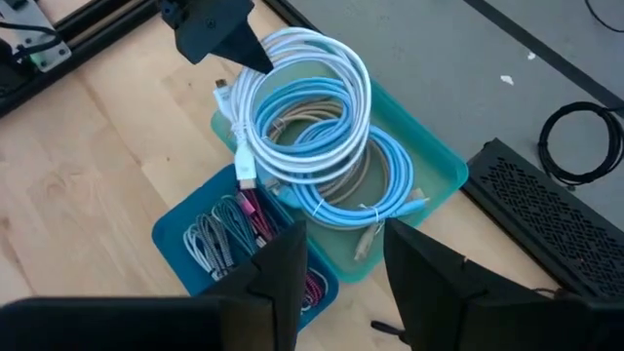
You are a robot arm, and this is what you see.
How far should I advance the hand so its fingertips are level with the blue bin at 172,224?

22 centimeters.

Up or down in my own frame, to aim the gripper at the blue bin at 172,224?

Down.

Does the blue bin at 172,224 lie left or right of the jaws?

Left.

